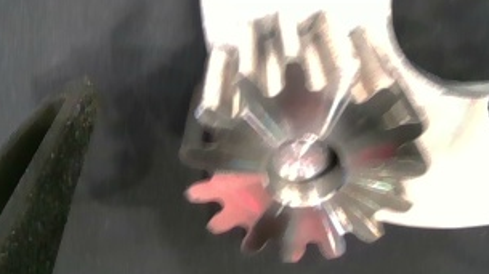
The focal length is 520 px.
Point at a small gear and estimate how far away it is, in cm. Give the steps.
Position in the image: (305, 128)
Edges: (182, 145), (422, 129)
Span in pixels = √((422 - 182)² + (145 - 129)²) = 241 px
Actual span ≈ 4.6 cm
Depth = focal length × actual span / span in pixels = 520 × 4.6 / 241 = 9.9 cm
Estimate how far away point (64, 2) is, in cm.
12.9
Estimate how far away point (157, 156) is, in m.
0.151
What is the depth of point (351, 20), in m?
0.128
